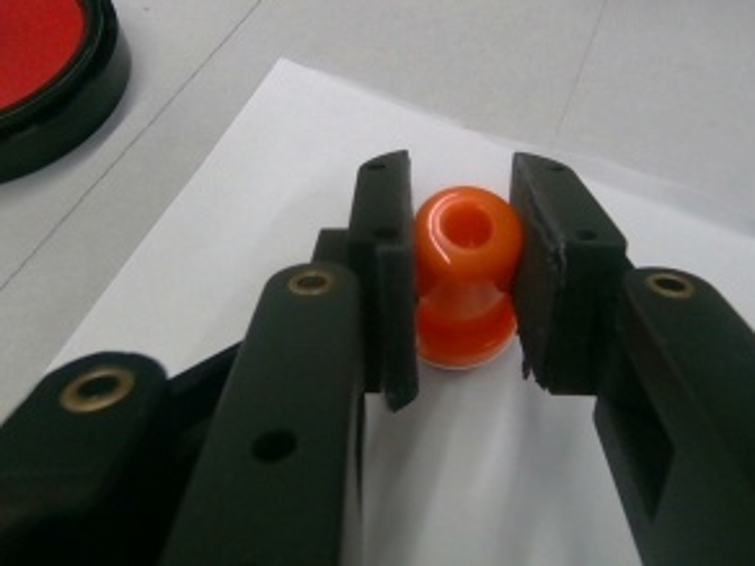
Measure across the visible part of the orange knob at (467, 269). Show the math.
Physical size ≈ 3.4 cm
Endpoints: (467, 187), (467, 365)
Size in the image = 365 - 187 = 178 px
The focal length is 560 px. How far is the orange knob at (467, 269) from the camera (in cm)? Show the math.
Distance from the camera = focal length × physical size / size in the image = 560 × 3.4 / 178 = 10.7 cm
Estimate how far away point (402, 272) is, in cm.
7.8
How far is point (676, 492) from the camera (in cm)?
6.0
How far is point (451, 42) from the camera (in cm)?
16.0
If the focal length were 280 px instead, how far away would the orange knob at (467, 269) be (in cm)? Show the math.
Distance from the camera = focal length × physical size / size in the image = 280 × 3.4 / 178 = 5.3 cm
